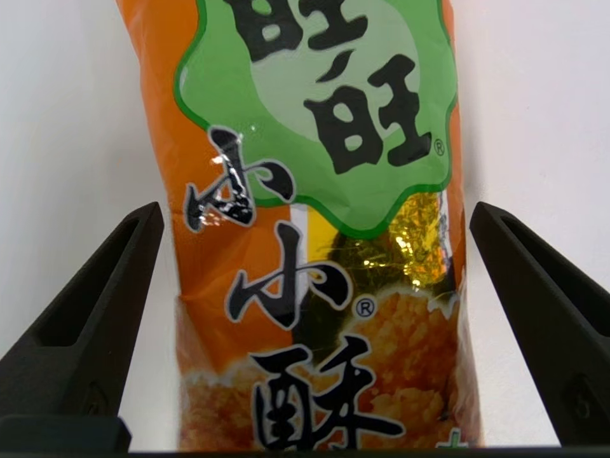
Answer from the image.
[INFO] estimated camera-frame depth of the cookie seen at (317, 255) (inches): 4
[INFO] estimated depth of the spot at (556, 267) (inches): 4
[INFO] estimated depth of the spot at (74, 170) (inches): 5
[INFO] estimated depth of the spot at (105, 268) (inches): 4
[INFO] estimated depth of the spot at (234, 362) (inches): 4
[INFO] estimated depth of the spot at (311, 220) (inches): 4
